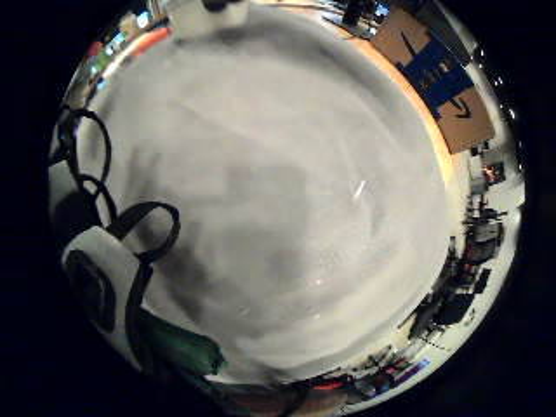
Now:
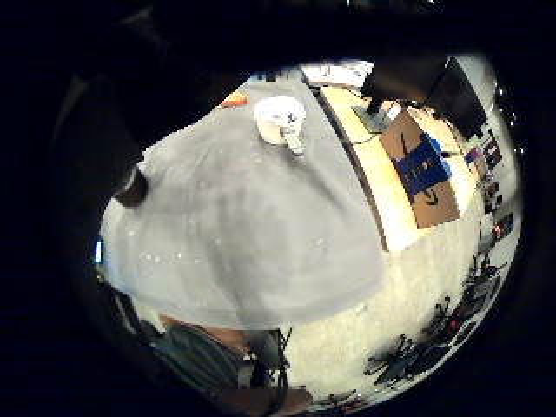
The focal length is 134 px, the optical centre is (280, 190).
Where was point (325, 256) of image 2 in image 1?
[383, 238]
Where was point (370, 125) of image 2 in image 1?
[355, 32]
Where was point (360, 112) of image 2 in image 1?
[335, 21]
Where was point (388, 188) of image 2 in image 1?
[411, 98]
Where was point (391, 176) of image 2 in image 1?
[406, 84]
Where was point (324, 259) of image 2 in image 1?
[381, 248]
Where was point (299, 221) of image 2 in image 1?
[290, 158]
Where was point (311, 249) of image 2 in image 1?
[348, 233]
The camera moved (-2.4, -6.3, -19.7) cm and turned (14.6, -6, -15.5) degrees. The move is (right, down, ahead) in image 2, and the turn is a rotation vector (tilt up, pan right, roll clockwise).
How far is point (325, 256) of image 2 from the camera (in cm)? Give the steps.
Same point in image 1: (383, 238)
Lens distortion: too large to triangulate
Depth by eye ≈ 25.9 cm
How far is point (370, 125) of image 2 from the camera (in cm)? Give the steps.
Same point in image 1: (355, 32)
Lens distortion: too large to triangulate
Depth by eye ≈ 45.9 cm
